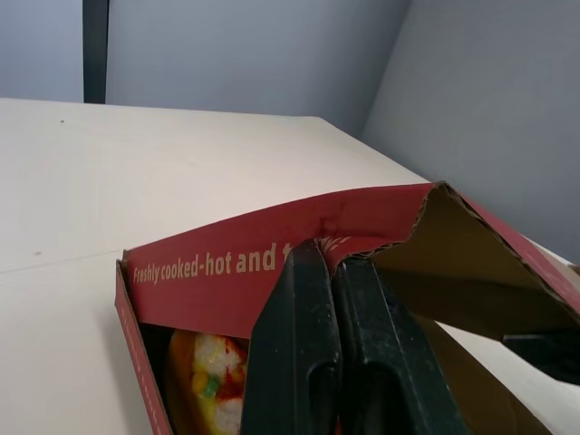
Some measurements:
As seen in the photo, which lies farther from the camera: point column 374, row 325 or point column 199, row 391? point column 199, row 391
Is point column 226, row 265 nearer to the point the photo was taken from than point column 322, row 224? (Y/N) N.
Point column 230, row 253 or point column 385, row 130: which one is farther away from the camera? point column 385, row 130
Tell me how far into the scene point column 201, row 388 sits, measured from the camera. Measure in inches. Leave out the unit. 7.9
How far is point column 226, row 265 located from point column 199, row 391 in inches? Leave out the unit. 4.4
